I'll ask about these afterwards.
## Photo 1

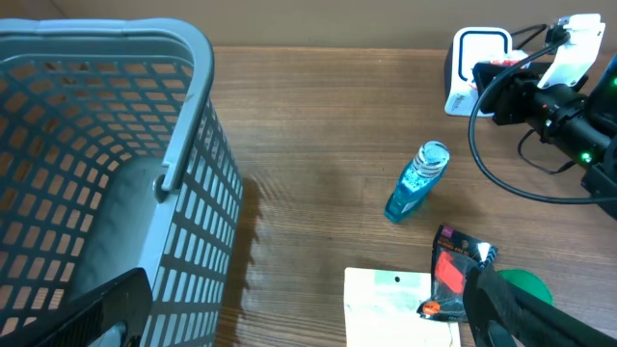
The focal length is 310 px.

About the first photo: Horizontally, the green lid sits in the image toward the right.
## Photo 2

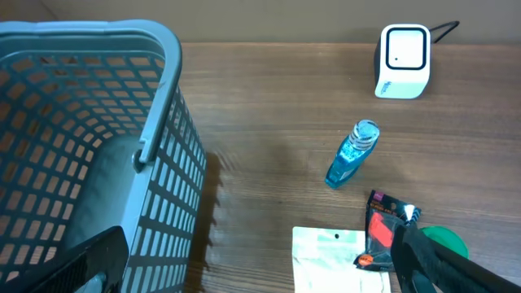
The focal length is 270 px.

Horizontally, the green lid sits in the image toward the right.
